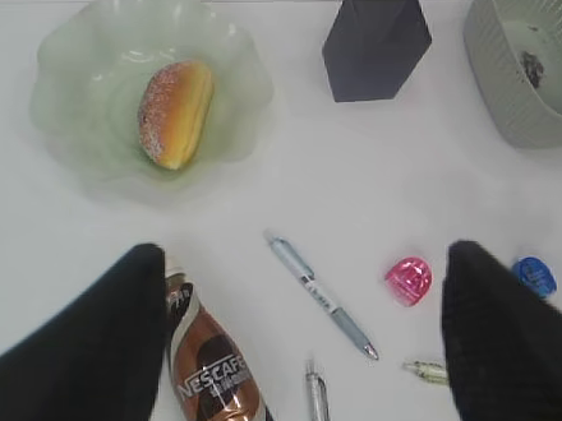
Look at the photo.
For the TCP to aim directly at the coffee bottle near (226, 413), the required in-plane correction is 5.4cm left and 29.3cm down.
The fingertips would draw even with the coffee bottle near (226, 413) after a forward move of 25.4cm.
